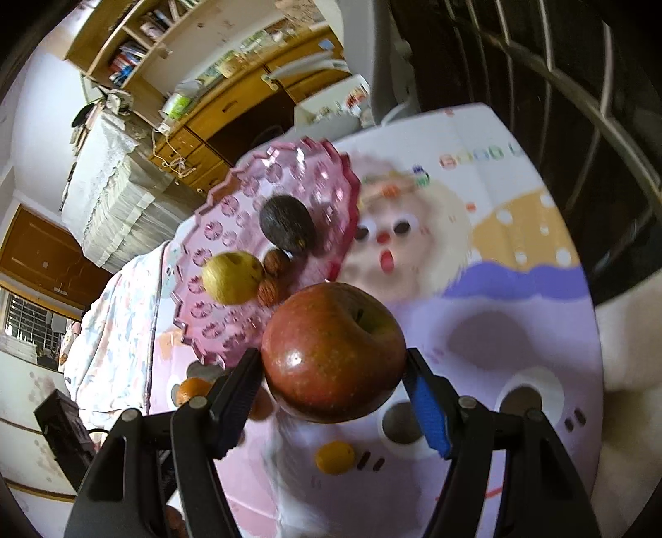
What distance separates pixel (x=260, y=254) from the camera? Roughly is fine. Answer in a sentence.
Pixel (x=260, y=254) has a depth from the camera of 13 in.

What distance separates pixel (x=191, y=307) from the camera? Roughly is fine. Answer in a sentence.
Pixel (x=191, y=307) has a depth from the camera of 11 in.

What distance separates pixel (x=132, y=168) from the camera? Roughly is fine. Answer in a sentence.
Pixel (x=132, y=168) has a depth from the camera of 39 in.

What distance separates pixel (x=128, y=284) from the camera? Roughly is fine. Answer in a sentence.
Pixel (x=128, y=284) has a depth from the camera of 35 in.

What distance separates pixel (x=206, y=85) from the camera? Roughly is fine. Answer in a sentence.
Pixel (x=206, y=85) has a depth from the camera of 39 in.

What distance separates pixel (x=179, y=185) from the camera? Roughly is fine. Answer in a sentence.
Pixel (x=179, y=185) has a depth from the camera of 50 in.

